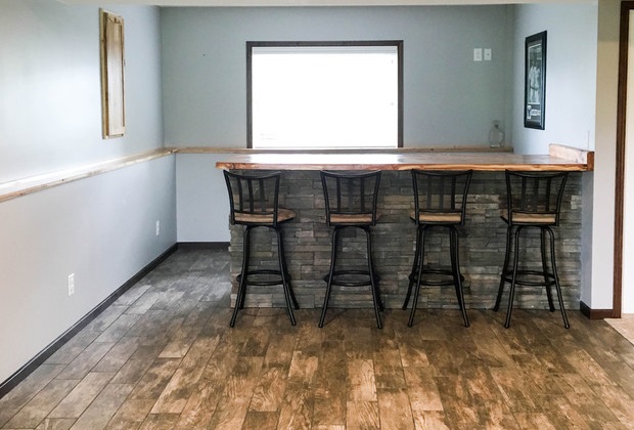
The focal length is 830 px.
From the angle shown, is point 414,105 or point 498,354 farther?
point 414,105

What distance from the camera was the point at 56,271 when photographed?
4.73m

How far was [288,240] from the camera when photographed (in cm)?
567

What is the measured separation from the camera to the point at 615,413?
3.72 meters

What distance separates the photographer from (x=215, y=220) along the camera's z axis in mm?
8031

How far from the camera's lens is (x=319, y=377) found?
424 cm

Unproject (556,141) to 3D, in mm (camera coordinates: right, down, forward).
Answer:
(1742, -531, 6031)

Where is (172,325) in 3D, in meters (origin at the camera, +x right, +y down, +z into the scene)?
(-0.92, 0.70, 5.29)

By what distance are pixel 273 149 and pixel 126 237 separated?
2053mm

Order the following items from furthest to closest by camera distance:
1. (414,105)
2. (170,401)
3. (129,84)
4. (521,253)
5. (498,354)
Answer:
1. (414,105)
2. (129,84)
3. (521,253)
4. (498,354)
5. (170,401)

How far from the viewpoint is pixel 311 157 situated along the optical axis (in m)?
6.09

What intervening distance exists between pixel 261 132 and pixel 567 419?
16.1 feet

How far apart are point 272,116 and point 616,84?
3.58m

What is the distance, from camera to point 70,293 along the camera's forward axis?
4.96 m

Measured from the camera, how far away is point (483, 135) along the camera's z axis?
781 cm

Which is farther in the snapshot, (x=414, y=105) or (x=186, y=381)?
(x=414, y=105)

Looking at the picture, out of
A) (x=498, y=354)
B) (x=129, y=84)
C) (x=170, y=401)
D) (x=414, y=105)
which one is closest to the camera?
(x=170, y=401)

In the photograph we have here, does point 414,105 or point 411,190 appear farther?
point 414,105

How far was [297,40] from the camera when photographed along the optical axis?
7723mm

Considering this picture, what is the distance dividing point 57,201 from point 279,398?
181 cm

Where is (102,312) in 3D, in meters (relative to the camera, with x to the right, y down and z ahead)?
(-1.44, 0.66, 5.59)

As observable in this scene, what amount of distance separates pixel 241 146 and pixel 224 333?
3145mm

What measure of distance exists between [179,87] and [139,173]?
1476 mm
